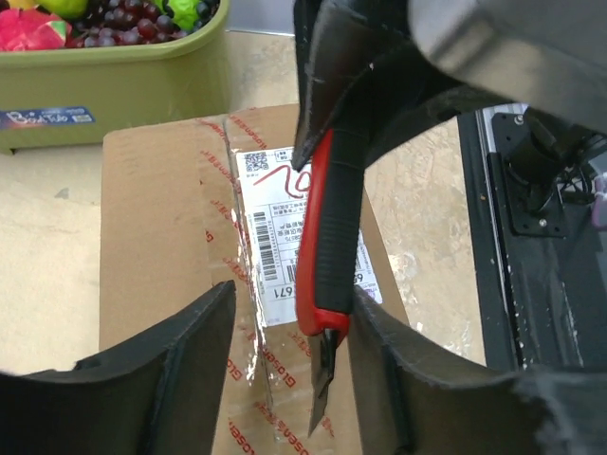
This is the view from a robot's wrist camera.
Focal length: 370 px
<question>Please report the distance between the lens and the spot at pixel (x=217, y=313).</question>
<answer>4.6 in from the camera.</answer>
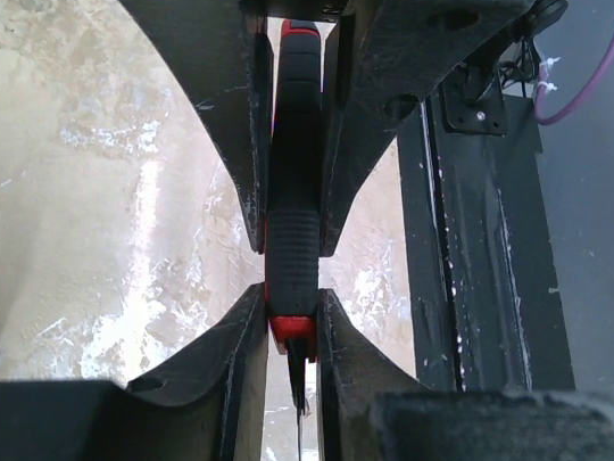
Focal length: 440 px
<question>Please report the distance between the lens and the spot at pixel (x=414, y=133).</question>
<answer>17.2 in from the camera.</answer>
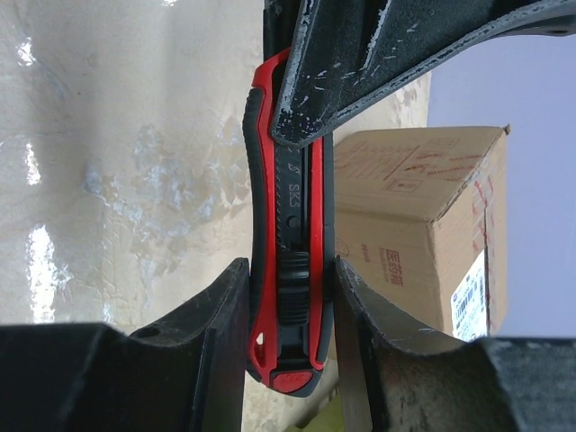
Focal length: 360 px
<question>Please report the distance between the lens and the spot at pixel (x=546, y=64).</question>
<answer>20.8 in from the camera.</answer>
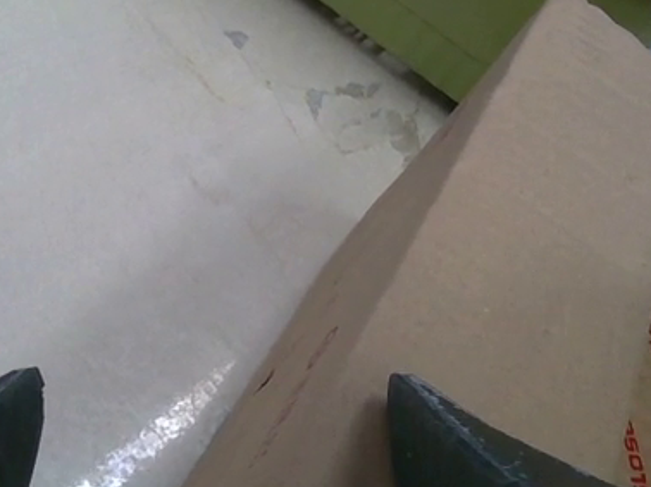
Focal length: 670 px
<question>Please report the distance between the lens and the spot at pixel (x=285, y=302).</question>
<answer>15.0 in from the camera.</answer>
